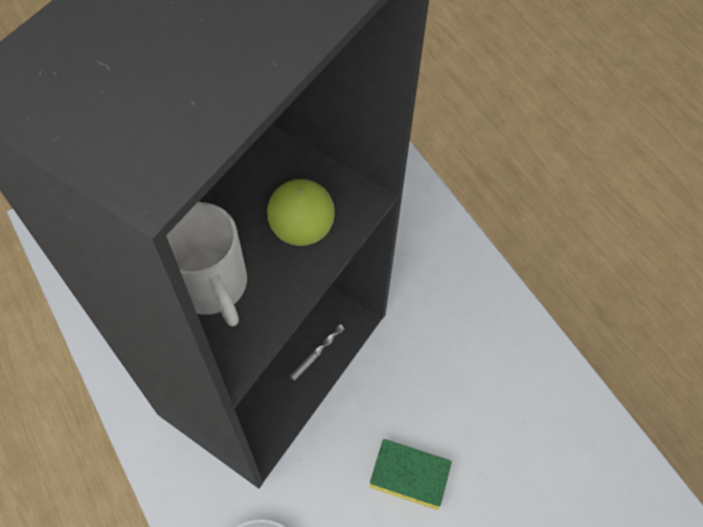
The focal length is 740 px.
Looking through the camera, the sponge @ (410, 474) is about 92 centimeters away.
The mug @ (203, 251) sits 73 centimeters from the camera.
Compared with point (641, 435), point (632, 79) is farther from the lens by 117 centimeters.
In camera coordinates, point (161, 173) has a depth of 41 centimeters.
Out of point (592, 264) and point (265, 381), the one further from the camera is point (592, 264).
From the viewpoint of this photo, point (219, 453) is 89 centimeters away.
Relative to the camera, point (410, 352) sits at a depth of 102 centimeters.
